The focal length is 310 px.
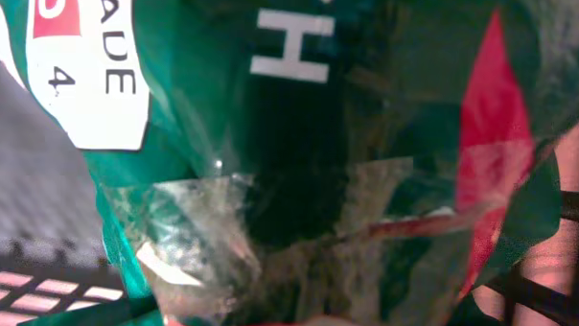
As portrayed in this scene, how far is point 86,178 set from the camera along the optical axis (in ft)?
0.915

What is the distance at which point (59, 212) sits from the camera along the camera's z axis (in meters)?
0.276

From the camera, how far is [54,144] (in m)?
0.274

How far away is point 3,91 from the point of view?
0.889ft

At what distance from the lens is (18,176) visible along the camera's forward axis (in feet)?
0.889

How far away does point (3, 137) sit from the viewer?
0.879 ft

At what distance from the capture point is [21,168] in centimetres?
27.0
